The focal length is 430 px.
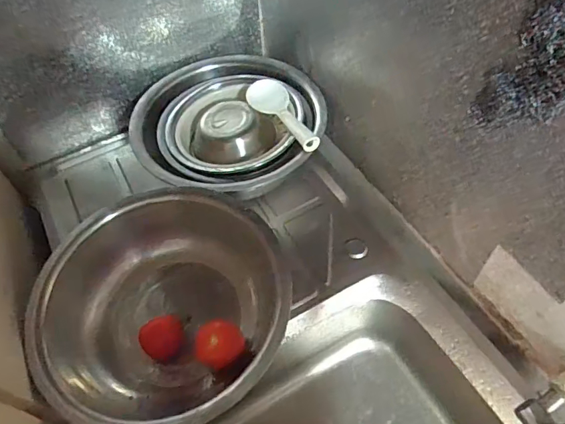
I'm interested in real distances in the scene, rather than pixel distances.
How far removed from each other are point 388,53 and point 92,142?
60.5cm

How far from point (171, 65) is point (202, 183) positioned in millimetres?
322

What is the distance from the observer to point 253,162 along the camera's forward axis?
28.06 inches

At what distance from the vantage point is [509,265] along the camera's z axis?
0.547 m

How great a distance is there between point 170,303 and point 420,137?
452 mm

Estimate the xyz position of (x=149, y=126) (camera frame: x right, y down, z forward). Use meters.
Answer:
(-0.234, -0.151, 0.754)

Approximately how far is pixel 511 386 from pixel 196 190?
1.665ft

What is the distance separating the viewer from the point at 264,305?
616 mm

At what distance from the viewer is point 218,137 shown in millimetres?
748

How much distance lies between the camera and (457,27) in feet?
1.498

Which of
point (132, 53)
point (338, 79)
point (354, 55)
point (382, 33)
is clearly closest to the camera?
point (382, 33)

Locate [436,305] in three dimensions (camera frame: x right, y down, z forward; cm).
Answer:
(22.6, 13.8, 64.0)

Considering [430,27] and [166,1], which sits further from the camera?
[166,1]

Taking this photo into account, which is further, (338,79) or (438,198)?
(338,79)

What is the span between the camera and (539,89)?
14.69 inches

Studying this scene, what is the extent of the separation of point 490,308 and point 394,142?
277 millimetres

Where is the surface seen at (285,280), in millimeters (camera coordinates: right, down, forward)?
(3, 91, 571)

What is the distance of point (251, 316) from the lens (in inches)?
24.86

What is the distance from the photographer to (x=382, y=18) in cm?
55.3

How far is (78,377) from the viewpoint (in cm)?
54.0

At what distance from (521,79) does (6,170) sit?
2.729 ft

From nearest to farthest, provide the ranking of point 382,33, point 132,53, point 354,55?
point 382,33, point 354,55, point 132,53

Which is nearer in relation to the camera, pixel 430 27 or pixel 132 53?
pixel 430 27
